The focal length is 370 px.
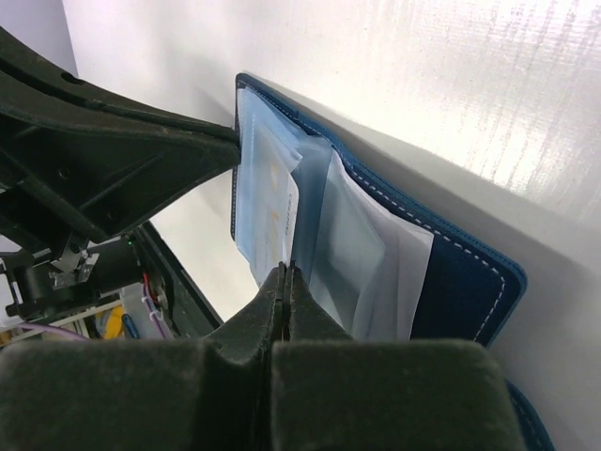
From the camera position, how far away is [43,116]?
0.474ft

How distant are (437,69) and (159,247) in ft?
1.278

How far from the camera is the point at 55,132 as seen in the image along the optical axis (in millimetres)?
155

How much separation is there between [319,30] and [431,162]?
0.215 feet

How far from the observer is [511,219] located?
97 millimetres

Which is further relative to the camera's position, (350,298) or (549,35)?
(350,298)

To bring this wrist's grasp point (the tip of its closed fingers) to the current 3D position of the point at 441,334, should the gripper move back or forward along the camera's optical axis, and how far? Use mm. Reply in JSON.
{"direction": "back", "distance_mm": 39}

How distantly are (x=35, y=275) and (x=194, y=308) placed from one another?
0.184m

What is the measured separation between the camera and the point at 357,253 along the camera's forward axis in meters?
0.128

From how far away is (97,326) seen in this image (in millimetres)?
2419

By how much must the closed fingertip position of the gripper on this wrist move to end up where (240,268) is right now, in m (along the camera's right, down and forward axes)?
(-0.036, 0.008, 0.103)

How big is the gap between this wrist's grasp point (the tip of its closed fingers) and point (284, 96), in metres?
0.078

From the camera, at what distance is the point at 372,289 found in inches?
4.91

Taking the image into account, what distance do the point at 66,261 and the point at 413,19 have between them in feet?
0.598

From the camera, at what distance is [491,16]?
88mm

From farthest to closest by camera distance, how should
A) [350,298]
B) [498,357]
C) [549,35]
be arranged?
[350,298], [498,357], [549,35]

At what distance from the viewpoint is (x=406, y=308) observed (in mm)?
119

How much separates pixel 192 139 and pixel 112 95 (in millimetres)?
43

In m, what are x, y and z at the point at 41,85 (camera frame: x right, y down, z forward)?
(-0.112, -0.061, 0.156)

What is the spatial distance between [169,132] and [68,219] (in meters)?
0.065

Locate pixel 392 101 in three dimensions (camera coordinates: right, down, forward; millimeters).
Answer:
(28, -40, 117)

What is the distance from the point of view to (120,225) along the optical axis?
18.9 centimetres

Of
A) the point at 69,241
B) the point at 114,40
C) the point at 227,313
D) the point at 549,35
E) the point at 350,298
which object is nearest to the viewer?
the point at 549,35

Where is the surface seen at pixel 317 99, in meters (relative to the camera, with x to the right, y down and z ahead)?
(0.006, -0.050, 0.145)

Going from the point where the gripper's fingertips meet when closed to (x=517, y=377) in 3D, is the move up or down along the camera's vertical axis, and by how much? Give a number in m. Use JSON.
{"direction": "down", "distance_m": 0.025}

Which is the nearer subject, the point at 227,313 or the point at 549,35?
the point at 549,35

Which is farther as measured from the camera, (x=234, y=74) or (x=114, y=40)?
(x=114, y=40)
